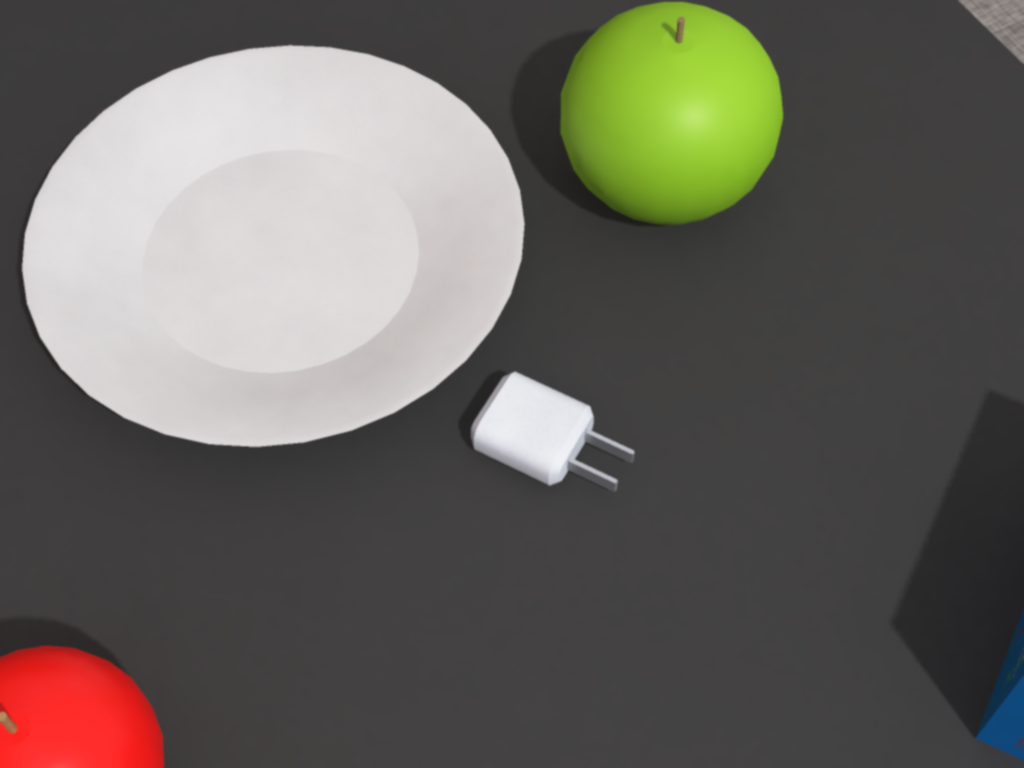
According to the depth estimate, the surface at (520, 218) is 55.7 centimeters from the camera.
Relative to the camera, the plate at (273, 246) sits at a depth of 57.2 centimeters.
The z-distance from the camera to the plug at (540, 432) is 51.4 centimeters.
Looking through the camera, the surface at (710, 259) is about 57.2 centimeters away.
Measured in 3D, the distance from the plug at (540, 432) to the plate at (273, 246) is 13.4 centimeters.
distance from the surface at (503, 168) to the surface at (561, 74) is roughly 7.4 centimeters
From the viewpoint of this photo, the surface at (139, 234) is 57.4 centimeters away.
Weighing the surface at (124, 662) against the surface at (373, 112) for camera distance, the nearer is the surface at (124, 662).
